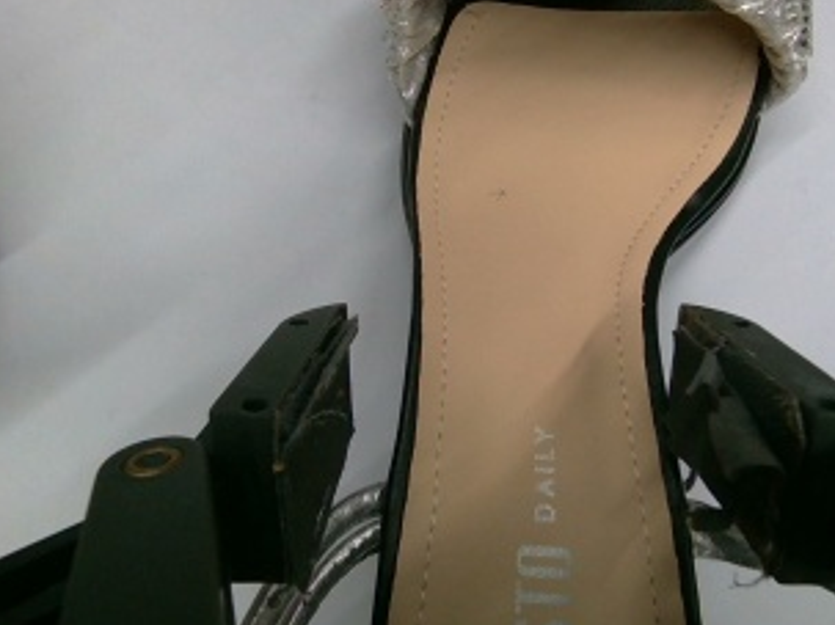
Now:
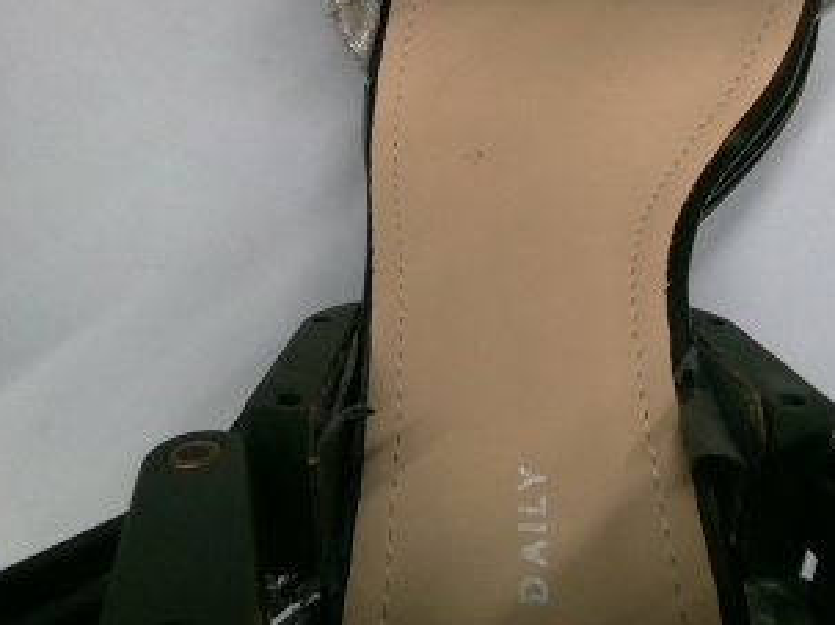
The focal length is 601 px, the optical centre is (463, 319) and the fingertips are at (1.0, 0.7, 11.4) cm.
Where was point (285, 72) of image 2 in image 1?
[332, 108]
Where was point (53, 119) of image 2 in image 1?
[121, 139]
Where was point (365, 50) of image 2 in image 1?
[413, 99]
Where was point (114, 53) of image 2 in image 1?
[178, 83]
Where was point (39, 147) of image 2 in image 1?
[108, 163]
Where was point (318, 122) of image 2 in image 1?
[360, 152]
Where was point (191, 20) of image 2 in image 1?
[249, 57]
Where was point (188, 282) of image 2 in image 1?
[244, 289]
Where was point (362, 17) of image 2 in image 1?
[414, 73]
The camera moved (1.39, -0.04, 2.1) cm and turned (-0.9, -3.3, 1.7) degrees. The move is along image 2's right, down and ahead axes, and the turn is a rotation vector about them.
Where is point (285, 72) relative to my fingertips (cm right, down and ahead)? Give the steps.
Match in image 1: (332, 108)
Lens distortion: small
Without the rotation = (332, 108) rotated by (0.9, 3.3, -1.7) degrees = (361, 103)
Parallax in x = 361 − 285 = 76 px
Pixels from centre = 361 − 463 = -102 px
Depth = (focal length × move right − pixels from centre × move ahead) ÷ parallax = (601 × 1.39 − (-102) × 2.1) ÷ 76 = (835.39 − (-214.2)) ÷ 76 = 1049.59 ÷ 76 = 13.8 cm
Right of the camera = (x − centre x) × depth ÷ focal length = (285 − 463) × 13.8 ÷ 601 = -4.1 cm
Down from the camera = (y − centre y) × depth ÷ focal length = (72 − 319) × 13.8 ÷ 601 = -5.7 cm
From the fingertips = (right, down, depth) − fingertips = (-4.1, -5.7, 13.8) − (1.0, 0.7, 11.4) = (-5.1, -6.4, 2.4) cm
Between the fingers? no
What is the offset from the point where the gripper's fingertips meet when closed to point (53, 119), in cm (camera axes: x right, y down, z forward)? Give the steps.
Match in image 1: (121, 139)
Lens distortion: small
Without the rotation = (121, 139) rotated by (0.9, 3.3, -1.7) degrees = (159, 144)
Parallax in x = 159 − 53 = 106 px
Pixels from centre = 159 − 463 = -304 px
Depth = (focal length × move right − pixels from centre × move ahead) ÷ parallax = (601 × 1.39 − (-304) × 2.1) ÷ 106 = (835.39 − (-638.4)) ÷ 106 = 1473.79 ÷ 106 = 13.9 cm
Right of the camera = (x − centre x) × depth ÷ focal length = (53 − 463) × 13.9 ÷ 601 = -9.5 cm
Down from the camera = (y − centre y) × depth ÷ focal length = (119 − 319) × 13.9 ÷ 601 = -4.6 cm
From the fingertips = (right, down, depth) − fingertips = (-9.5, -4.6, 13.9) − (1.0, 0.7, 11.4) = (-10.5, -5.3, 2.5) cm
Between the fingers? no
